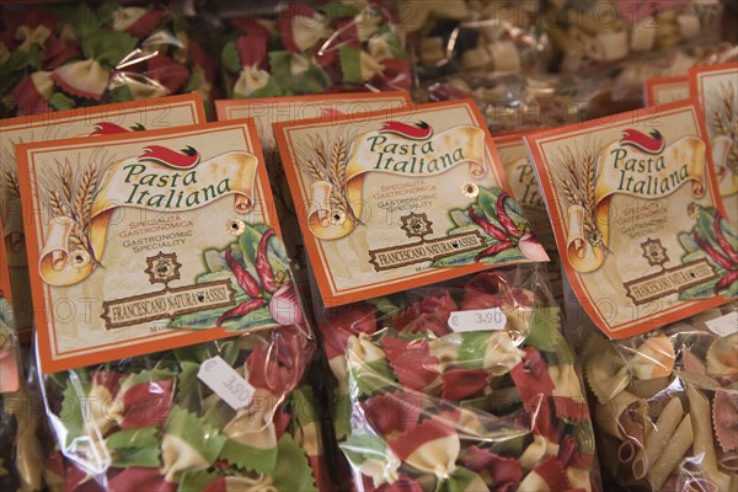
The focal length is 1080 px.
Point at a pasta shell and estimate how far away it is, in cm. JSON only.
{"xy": [604, 369], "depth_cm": 56.8}
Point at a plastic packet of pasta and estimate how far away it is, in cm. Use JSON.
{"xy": [167, 316], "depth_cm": 50.9}
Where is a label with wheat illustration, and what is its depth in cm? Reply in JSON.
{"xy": [153, 241], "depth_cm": 52.7}
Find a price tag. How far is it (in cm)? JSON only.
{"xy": [225, 383], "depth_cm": 50.4}
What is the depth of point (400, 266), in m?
0.546
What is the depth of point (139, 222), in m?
0.530
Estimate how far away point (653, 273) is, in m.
0.590
